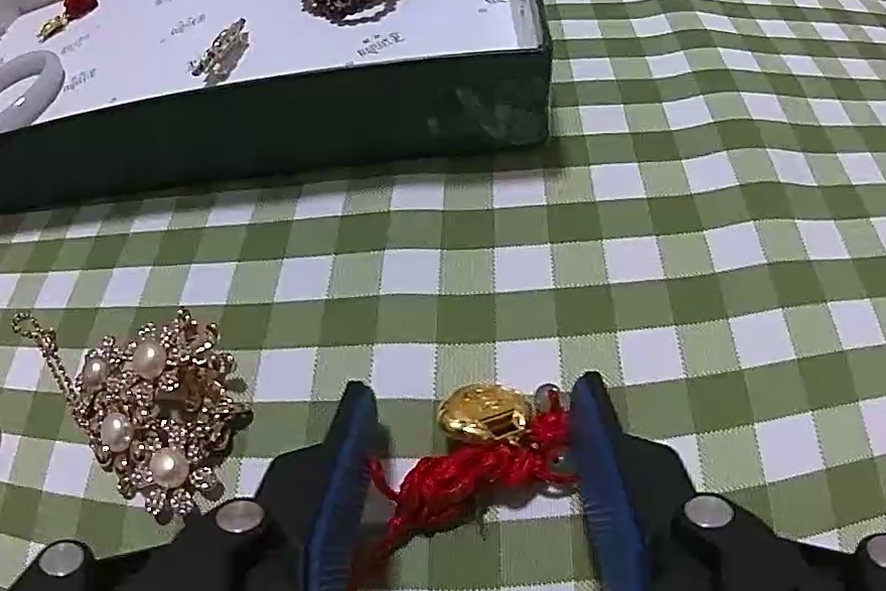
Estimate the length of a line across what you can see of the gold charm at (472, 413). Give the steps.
Actual span ≈ 1.9 cm
Edges: (438, 413), (532, 413)
Span in pixels = 532 - 438 = 94 px
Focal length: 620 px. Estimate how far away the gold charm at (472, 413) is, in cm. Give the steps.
Distance from the camera = focal length · actual span / span in pixels = 620 · 1.9 / 94 = 12.5 cm
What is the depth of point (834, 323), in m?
0.140
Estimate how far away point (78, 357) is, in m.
0.148
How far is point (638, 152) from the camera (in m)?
0.185
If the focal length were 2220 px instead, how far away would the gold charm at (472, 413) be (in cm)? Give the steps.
Distance from the camera = focal length · actual span / span in pixels = 2220 · 1.9 / 94 = 44.9 cm
